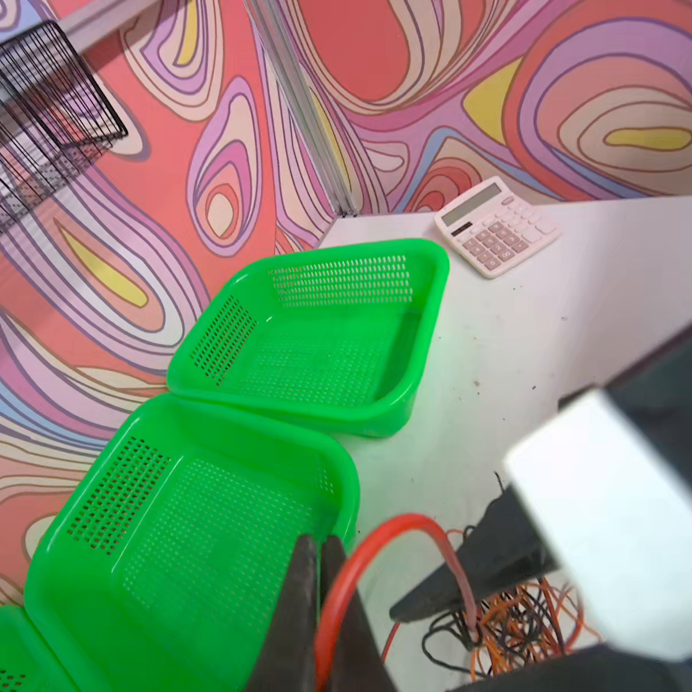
Does the calculator at pixel x=491, y=224 fit in 80 mm of space side to side?
Answer: no
From this vantage point, how far off is the perforated green plastic basket at pixel x=306, y=344, in mm?
Answer: 618 mm
How far is the calculator at pixel x=491, y=224 from where the picture was taken, in mm?
Answer: 579 mm
